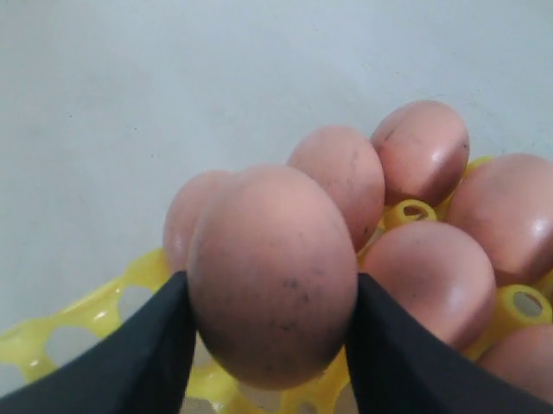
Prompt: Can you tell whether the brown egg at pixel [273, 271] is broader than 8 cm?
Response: nope

